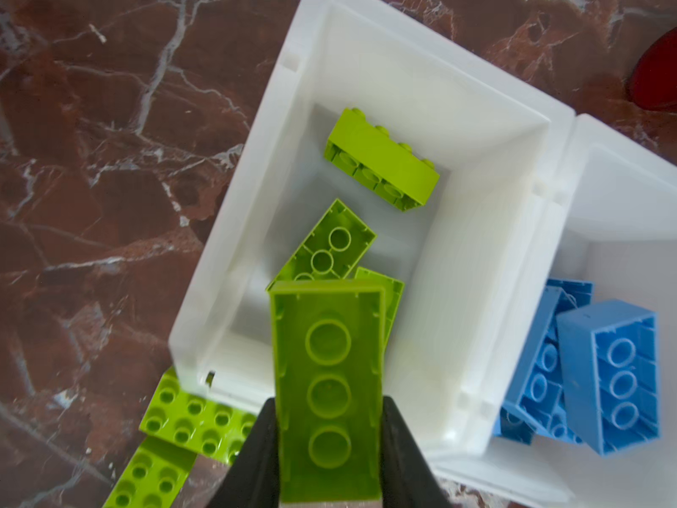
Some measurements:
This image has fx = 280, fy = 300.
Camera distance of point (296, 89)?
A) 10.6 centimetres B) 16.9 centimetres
A
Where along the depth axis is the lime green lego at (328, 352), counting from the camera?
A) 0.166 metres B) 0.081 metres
B
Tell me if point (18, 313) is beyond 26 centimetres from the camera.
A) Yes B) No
B
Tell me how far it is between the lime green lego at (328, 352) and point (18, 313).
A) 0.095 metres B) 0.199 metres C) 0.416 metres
B
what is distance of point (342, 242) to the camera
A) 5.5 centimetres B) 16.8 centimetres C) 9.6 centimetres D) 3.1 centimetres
B
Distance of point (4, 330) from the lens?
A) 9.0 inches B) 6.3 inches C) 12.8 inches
B
